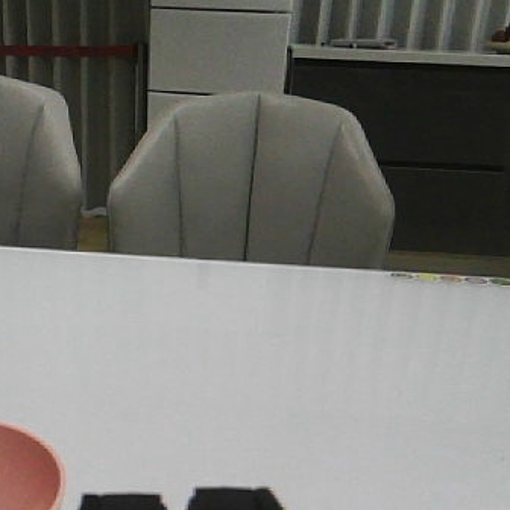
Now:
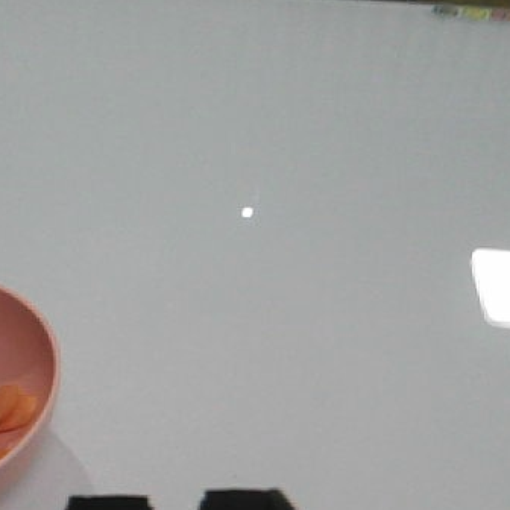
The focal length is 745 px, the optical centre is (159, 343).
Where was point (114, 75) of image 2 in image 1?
[119, 314]
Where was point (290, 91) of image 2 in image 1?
[272, 328]
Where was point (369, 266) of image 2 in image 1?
[350, 450]
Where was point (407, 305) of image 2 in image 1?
[387, 480]
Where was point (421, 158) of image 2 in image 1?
[389, 375]
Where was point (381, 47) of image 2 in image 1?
[348, 302]
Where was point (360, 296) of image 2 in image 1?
[343, 472]
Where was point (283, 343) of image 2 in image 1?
hidden
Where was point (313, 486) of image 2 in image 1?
out of view
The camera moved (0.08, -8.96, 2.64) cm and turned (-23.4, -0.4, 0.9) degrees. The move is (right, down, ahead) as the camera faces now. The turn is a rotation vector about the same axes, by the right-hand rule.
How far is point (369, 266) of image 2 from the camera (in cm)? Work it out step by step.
Match in image 1: (350, 450)
Lens distortion: small
Corrected for the turn = (350, 450) rotated by (23.4, 0.4, -0.9) degrees = (360, 137)
Shift in y = 137 - 266 = -129 px
Pixels from centre = 137 - 343 = -206 px
Depth = (focal length * move down - pixels from centre * move ahead) / shift = (745 * (-8.96) - (-206) * 2.64) / (-129) = (-6675.2 - (-543.84)) / (-129) = -6131.36 / (-129) = 47.5 cm
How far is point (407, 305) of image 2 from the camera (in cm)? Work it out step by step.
Match in image 1: (387, 480)
Lens distortion: small
Corrected for the turn = (387, 480) rotated by (23.4, 0.4, -0.9) degrees = (395, 167)
Shift in y = 167 - 305 = -138 px
Pixels from centre = 167 - 343 = -176 px
Depth = (focal length * move down - pixels from centre * move ahead) / shift = (745 * (-8.96) - (-176) * 2.64) / (-138) = (-6675.2 - (-464.64)) / (-138) = -6210.56 / (-138) = 45.0 cm
